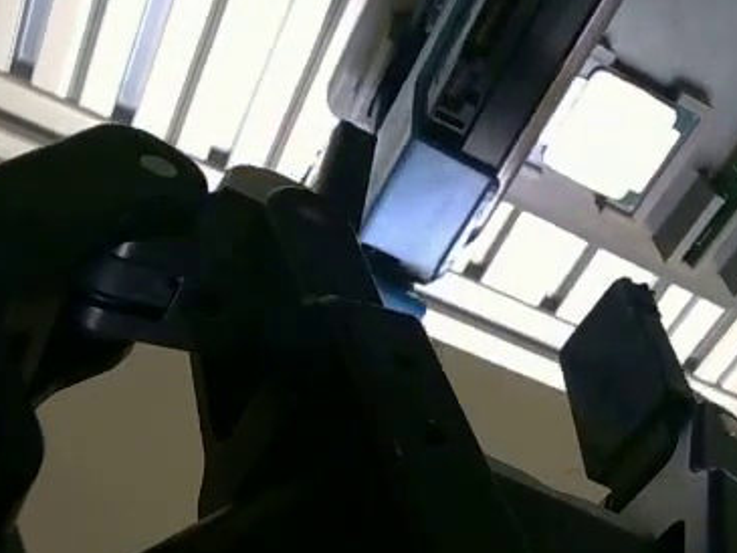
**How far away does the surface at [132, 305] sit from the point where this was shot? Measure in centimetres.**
Close to 10.0 cm.

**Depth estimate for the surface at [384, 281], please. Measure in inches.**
That's 6.8 in.

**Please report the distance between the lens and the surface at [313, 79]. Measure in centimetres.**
The surface at [313, 79] sits about 31.6 cm away.

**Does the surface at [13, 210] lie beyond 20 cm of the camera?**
nope

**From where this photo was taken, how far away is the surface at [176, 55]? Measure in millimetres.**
It's roughly 317 mm from the lens.

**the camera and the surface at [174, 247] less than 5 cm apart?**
nope

